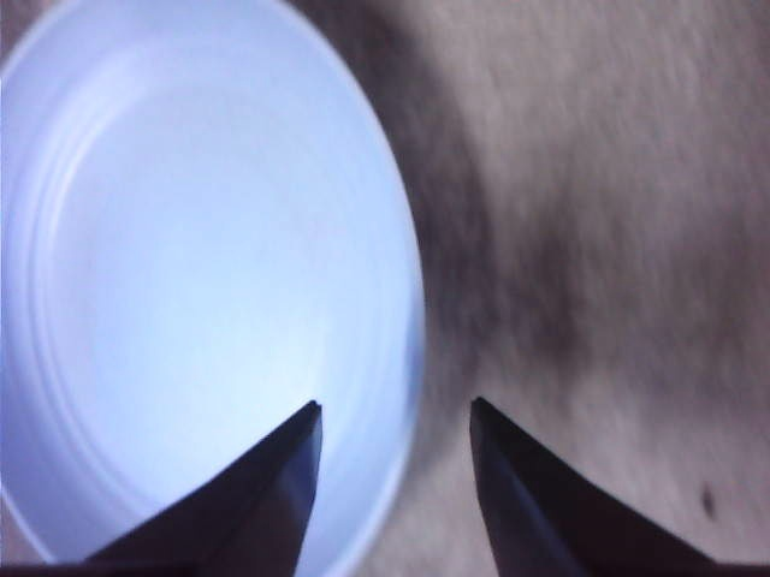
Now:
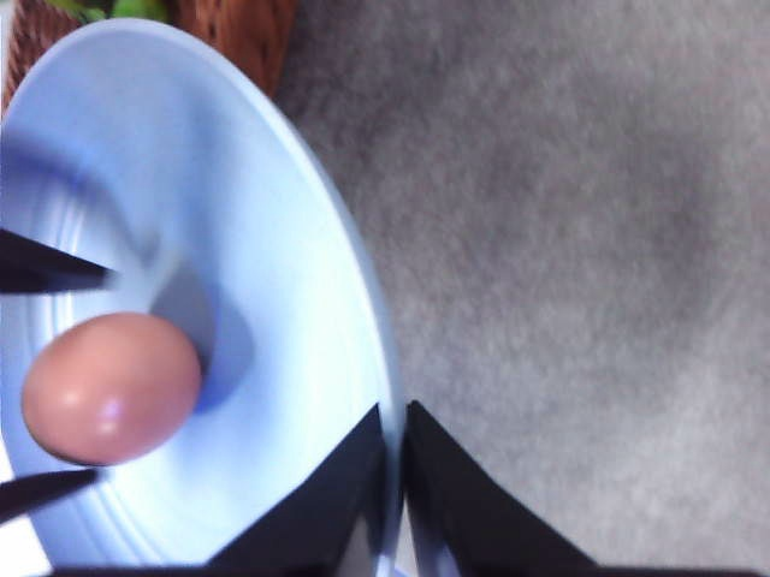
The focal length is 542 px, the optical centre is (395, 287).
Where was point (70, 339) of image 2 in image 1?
out of view
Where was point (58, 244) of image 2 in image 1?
out of view
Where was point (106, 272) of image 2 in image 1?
out of view
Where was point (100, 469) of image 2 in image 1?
out of view
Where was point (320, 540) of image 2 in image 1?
on the gripper
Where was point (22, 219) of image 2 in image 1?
out of view
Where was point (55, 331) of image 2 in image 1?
out of view
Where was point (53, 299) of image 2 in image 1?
out of view
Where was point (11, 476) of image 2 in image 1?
out of view
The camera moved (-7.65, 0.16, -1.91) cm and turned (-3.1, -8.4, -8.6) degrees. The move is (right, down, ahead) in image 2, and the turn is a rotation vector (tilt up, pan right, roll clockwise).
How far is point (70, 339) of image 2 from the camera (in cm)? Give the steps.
Match in image 1: out of view, so can't triangulate
Depth by eye ≈ 16.3 cm
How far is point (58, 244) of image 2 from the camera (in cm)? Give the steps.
Match in image 1: out of view, so can't triangulate
Depth by eye ≈ 19.9 cm
